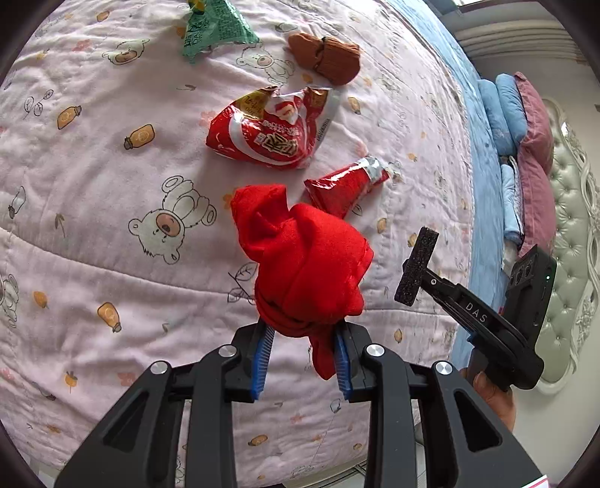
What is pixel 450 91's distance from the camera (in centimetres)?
39.6

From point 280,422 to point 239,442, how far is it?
5.0 centimetres

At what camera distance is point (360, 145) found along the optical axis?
227mm

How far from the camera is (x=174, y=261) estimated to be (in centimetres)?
14.0

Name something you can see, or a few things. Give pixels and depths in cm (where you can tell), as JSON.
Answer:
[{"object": "pale pink quilt", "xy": [113, 179], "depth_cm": 11.1}, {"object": "blue sheet", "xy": [484, 176], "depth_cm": 56.8}, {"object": "tufted grey-green headboard", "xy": [573, 240]}]

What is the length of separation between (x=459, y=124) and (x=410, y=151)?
327 mm

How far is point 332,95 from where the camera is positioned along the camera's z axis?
158 millimetres

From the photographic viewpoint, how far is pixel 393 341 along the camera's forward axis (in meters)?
0.272

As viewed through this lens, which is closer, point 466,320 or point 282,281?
point 282,281

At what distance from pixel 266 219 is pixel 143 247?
103 mm

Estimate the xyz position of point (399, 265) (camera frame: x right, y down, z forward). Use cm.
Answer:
(12.2, 1.7, 26.6)

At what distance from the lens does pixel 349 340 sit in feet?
0.278

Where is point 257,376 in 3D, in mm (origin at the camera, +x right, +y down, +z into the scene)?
(-15, 42, 69)

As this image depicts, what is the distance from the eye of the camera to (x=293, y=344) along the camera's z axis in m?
0.194

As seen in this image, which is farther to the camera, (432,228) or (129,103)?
(432,228)

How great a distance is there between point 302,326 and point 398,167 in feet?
0.842

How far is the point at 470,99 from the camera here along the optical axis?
599mm
